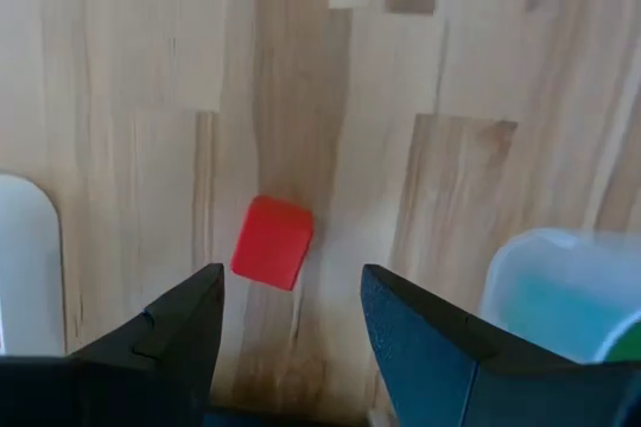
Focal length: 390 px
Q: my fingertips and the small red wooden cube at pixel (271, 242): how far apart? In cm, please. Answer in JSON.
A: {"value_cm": 5.8}
